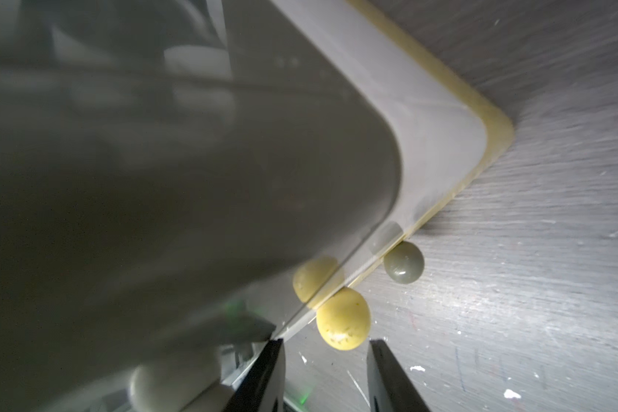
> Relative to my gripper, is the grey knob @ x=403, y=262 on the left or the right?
right
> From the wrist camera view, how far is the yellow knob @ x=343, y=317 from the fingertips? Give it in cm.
2.7
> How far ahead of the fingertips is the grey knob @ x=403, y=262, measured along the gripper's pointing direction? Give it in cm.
7.5
